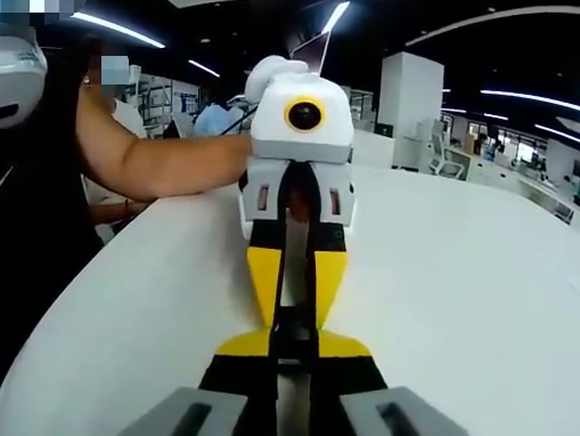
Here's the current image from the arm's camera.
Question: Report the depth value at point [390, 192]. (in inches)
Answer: I'd estimate 15.6 inches.

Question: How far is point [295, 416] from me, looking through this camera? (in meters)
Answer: Maybe 0.080 meters.

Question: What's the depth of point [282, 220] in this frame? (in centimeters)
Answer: The camera is 16.5 centimeters from point [282, 220].

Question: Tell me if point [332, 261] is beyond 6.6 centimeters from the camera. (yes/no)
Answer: Yes.

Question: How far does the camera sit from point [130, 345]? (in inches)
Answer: The depth is 4.0 inches.

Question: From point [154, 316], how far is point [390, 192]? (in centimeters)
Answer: About 39.2 centimeters.

